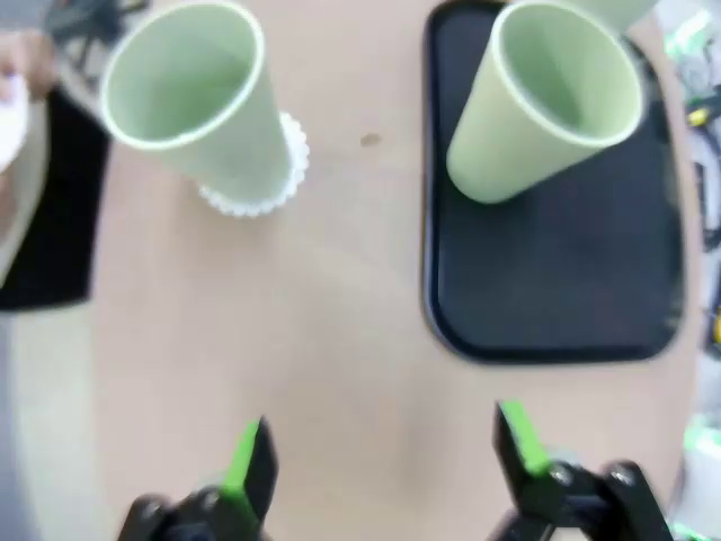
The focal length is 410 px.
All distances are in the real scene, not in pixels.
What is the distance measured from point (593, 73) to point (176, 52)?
0.789ft

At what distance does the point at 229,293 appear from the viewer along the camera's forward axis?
314mm

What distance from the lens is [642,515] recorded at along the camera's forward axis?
66 mm

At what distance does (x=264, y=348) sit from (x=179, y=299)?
8.2 cm

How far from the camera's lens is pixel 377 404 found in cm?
31.1

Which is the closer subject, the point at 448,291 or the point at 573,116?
the point at 573,116

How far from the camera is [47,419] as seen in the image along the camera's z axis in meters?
1.16

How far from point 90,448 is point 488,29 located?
5.290 feet

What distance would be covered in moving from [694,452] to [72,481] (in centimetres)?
182.5

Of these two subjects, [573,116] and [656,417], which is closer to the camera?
[573,116]

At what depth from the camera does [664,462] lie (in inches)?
12.12

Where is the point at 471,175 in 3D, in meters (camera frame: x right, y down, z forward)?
(0.079, -0.072, 0.278)

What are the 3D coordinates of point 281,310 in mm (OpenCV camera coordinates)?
(-61, 26, 313)

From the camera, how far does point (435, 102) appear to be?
318 millimetres

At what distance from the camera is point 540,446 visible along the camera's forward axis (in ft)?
0.34

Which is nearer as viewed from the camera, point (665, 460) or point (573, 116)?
point (573, 116)

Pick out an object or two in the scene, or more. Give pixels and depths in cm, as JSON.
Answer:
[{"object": "coaster", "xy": [247, 209], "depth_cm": 31.7}]

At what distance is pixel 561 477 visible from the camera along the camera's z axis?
0.09m
